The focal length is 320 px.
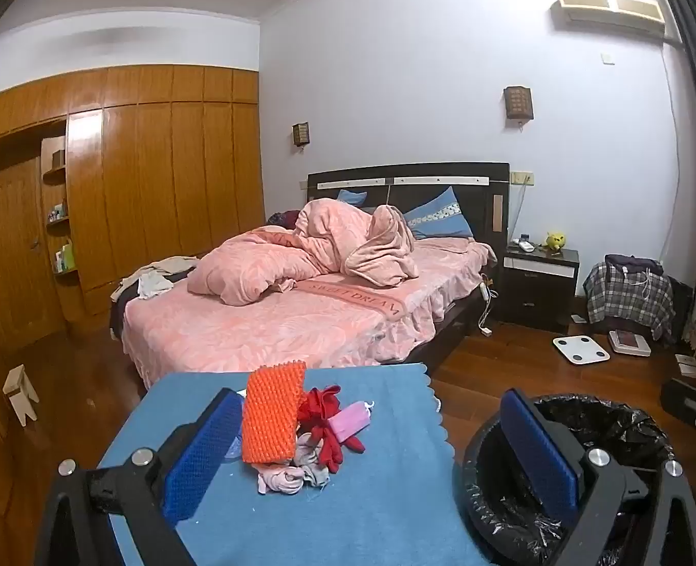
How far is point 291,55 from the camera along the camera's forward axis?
112.47 inches

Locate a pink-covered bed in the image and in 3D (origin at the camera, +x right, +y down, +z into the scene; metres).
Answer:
[293, 318], at (-0.180, 0.114, 1.024)

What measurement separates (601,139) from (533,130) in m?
0.496

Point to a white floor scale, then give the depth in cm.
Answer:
[581,348], 138.9 cm

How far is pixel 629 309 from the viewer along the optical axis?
133.2cm

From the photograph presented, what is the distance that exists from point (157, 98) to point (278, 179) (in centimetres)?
173.5

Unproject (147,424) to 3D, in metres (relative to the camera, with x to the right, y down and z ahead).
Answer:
(-0.387, 0.256, 0.461)

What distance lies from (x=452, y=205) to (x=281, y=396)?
1.966 m

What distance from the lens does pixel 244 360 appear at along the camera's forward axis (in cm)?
77.5

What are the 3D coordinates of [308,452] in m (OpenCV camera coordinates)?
(-0.055, 0.222, 0.371)

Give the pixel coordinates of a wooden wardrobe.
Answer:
(139, 173)

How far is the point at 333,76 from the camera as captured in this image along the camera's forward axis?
8.550 ft

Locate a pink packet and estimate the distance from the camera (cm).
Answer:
(351, 422), 43.2 cm

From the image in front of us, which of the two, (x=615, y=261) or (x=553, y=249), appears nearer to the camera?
(x=615, y=261)

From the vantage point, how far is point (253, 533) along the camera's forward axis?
27.3 cm

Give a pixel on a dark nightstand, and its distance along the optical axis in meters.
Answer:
[541,281], 1.610 meters

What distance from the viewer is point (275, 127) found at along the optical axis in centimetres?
329.6

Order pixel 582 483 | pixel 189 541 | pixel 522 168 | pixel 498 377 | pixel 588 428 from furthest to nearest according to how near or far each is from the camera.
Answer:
pixel 522 168 → pixel 498 377 → pixel 588 428 → pixel 189 541 → pixel 582 483

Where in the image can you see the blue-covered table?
(318, 558)

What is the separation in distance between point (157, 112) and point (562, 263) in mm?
3653

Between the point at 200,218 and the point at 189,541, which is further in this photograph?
the point at 200,218

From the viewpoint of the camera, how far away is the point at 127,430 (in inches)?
17.23

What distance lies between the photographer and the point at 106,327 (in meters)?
2.318
